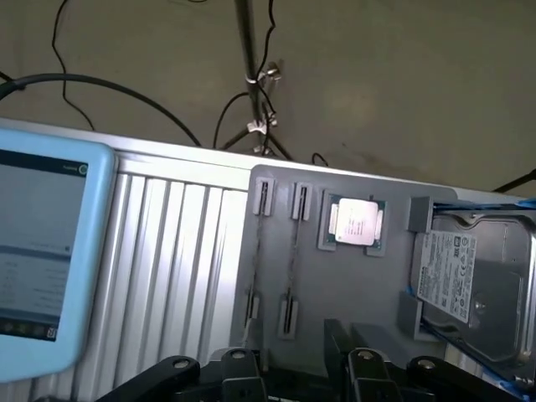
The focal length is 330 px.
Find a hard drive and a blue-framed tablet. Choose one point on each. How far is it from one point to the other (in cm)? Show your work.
Hard drive: at (475, 291), depth ≈ 22.1 cm
Blue-framed tablet: at (56, 179), depth ≈ 30.3 cm
Offset across the image ≈ 34.6 cm
Depth offset = 30.3 − 22.1 = 8.2 cm
Straight-line distance = √(offset across the image² + depth offset²) = √(34.6² + 8.2²) = 35.6 cm
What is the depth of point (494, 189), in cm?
116.5
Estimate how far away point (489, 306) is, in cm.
20.6
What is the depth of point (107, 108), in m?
1.177
